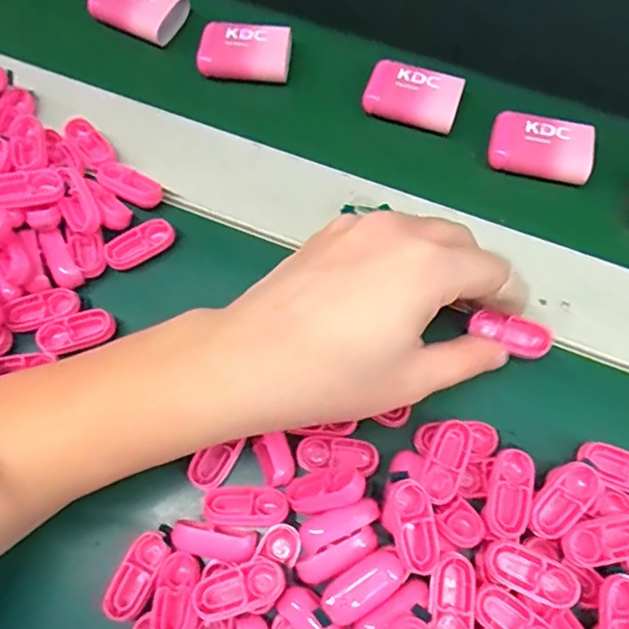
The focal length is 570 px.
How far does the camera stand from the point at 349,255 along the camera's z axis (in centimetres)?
20.3

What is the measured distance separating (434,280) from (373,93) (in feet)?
0.524

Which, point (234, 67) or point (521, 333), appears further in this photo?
point (234, 67)

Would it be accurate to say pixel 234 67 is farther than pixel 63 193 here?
Yes

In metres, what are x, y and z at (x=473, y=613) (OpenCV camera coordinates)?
(0.058, 0.109, 0.209)

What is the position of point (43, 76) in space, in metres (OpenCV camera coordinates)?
(-0.148, -0.130, 0.312)

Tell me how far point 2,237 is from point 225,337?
11.9cm

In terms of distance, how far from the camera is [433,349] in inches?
8.77

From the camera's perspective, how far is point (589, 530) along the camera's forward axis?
22.1 cm

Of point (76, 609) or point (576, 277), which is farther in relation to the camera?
point (576, 277)

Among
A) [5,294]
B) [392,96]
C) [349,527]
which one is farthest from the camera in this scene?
[392,96]

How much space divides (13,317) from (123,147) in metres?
0.110

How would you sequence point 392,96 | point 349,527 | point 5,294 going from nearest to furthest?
point 349,527
point 5,294
point 392,96

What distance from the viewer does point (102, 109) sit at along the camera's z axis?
0.308 metres

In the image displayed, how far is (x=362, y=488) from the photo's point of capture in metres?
0.225

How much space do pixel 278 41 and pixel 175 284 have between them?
152 mm

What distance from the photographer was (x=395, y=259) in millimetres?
196

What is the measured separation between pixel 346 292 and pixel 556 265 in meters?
0.136

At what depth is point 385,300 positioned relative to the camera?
0.194 m

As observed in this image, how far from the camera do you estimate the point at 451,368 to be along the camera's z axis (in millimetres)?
225

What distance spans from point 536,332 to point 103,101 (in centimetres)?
25.1

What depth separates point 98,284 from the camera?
27.7 cm

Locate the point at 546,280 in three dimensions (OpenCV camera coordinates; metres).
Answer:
(0.113, -0.016, 0.278)
